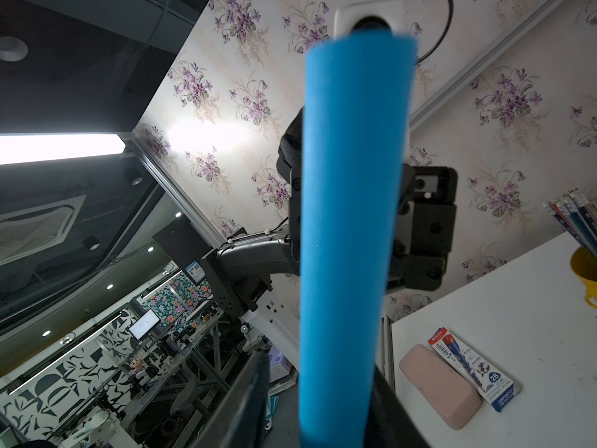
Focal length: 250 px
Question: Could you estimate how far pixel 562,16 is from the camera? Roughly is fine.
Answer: 47 cm

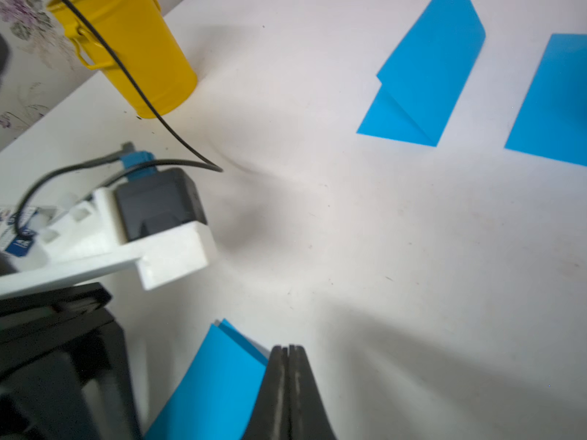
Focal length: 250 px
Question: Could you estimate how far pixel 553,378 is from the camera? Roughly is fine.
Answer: 11 cm

